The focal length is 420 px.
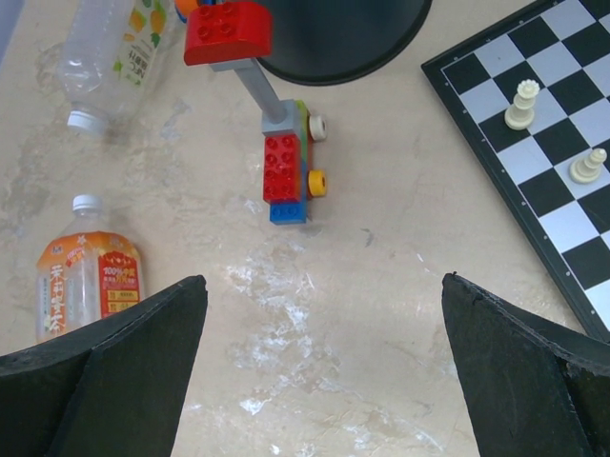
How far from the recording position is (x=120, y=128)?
55.8cm

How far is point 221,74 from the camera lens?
52.5cm

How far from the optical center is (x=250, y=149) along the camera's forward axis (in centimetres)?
48.8

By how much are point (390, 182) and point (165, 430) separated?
0.354m

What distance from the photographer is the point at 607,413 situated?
0.060 m

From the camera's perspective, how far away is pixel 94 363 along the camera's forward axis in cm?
7.8

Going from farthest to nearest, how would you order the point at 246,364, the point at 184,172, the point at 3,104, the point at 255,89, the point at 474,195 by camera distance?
the point at 3,104 > the point at 184,172 > the point at 246,364 > the point at 474,195 > the point at 255,89

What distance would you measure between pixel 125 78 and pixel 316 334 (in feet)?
1.266

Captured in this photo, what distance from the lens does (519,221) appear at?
36.1 centimetres

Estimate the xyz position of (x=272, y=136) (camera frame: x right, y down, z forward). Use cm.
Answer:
(-3.1, -8.9, 40.3)

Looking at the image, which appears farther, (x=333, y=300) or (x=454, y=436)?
(x=333, y=300)

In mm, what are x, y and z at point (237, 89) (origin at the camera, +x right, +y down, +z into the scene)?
(-82, -170, 513)

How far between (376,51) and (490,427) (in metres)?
0.415

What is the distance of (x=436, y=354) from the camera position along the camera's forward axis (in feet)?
1.237

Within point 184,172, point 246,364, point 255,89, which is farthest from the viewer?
point 184,172

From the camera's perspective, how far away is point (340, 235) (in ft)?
1.415

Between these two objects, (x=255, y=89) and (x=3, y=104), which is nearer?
(x=255, y=89)

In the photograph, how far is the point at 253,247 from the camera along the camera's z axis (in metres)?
0.460

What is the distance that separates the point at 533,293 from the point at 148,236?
16.67 inches

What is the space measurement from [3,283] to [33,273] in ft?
0.169

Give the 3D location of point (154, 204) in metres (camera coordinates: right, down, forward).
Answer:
(-0.182, -0.030, 0.514)

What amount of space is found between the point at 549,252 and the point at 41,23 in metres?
0.771

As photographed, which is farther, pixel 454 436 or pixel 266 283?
pixel 266 283
